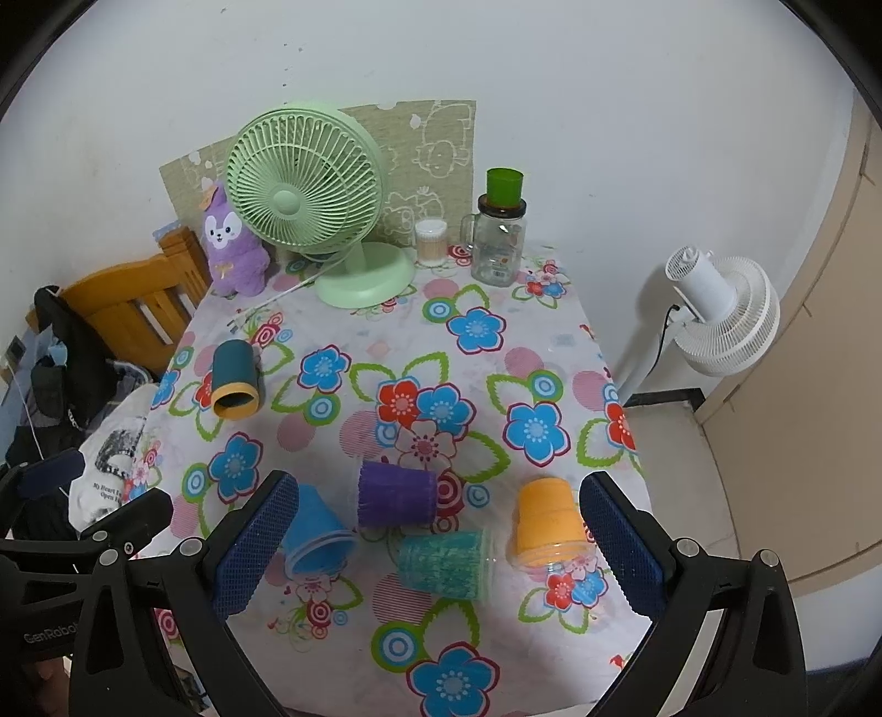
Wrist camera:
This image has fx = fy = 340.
### Would you say the purple cup located at (394, 494) is wider than 0.17 metres? Return a boolean.
false

### Give me the depth of the orange cup located at (548, 524).
0.263 metres

### Determine the distance from the purple cup located at (394, 494) to the orange cup located at (548, 524).
0.137 metres

### Depth comparison between the white fan located at (716, 308) and the green cup located at (446, 562): which is farther?
the white fan

